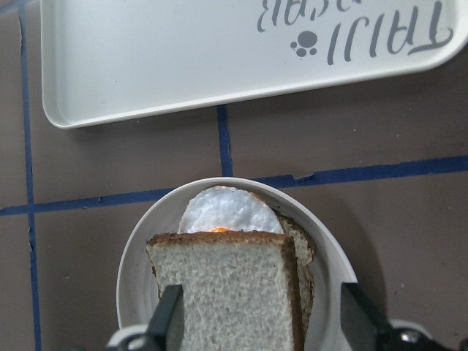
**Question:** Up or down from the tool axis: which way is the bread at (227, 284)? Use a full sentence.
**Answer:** In gripper coordinates, pointing straight at the bread at (227, 284) requires the gripper to move down.

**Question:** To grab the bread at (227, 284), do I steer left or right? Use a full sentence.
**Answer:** With respect to the fingers, the bread at (227, 284) is located on the left.

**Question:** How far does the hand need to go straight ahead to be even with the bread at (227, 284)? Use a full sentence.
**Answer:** Along the tool axis, the bread at (227, 284) sits beyond the tool tip by 6.8cm.

